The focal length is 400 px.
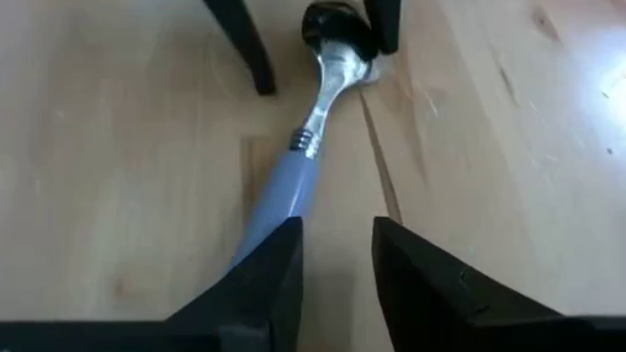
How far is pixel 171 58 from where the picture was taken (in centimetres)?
14.9

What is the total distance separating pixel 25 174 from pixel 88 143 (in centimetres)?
2.0

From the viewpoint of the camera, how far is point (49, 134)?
0.13 metres

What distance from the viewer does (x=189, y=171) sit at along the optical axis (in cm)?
12.7

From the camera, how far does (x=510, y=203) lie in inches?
4.95

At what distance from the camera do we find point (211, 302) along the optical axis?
2.43 inches

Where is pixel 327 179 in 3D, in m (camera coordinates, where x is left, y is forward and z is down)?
(-0.004, 0.127, 0.001)

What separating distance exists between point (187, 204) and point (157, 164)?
19 millimetres

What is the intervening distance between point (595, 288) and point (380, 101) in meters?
0.09

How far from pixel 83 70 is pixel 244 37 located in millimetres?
65

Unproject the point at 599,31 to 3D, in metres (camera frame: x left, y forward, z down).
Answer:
(-0.119, 0.165, -0.060)

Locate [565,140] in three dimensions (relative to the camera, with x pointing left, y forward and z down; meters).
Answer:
(-0.087, 0.138, -0.012)

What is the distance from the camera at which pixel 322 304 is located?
0.358 ft

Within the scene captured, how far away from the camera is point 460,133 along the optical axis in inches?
5.42

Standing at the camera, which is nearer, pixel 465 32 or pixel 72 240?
pixel 72 240

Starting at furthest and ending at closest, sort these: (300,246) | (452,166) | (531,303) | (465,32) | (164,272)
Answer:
(465,32) → (452,166) → (164,272) → (300,246) → (531,303)

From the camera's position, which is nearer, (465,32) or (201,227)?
(201,227)

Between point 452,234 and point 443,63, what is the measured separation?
70mm

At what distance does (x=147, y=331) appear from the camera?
0.112 feet

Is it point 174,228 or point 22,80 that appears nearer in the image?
point 174,228

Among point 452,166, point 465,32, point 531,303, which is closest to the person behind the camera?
point 531,303

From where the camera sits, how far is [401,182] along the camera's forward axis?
0.420 ft

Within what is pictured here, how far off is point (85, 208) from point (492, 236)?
12.2 cm
